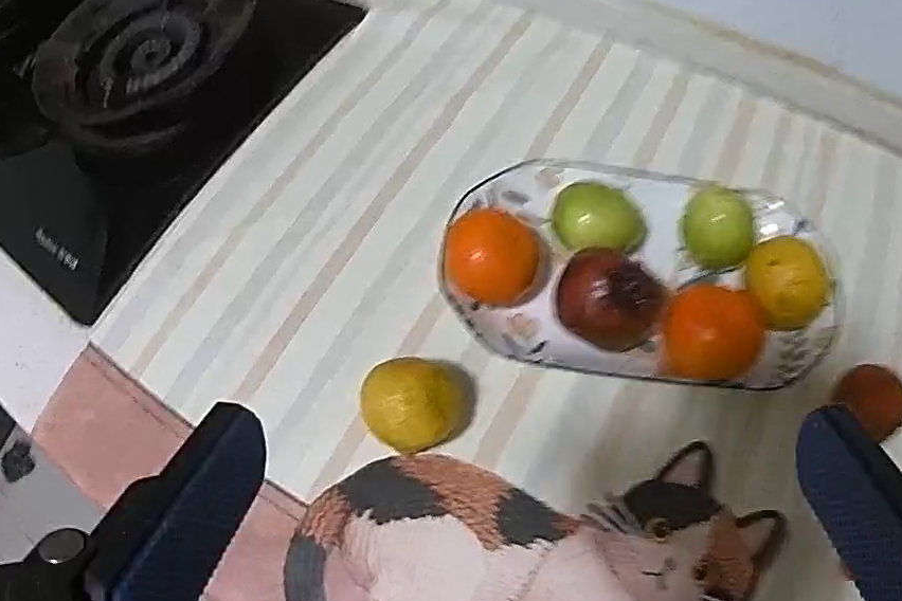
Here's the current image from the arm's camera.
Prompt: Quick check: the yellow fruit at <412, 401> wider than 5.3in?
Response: Nope.

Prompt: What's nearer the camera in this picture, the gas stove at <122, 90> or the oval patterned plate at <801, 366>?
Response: oval patterned plate

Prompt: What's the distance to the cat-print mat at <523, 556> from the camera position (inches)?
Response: 13.5

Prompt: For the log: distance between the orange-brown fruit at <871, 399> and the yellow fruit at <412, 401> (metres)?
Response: 0.278

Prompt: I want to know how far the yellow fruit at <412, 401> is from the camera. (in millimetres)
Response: 345

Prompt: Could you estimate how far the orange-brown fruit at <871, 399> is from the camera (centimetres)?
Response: 35.4

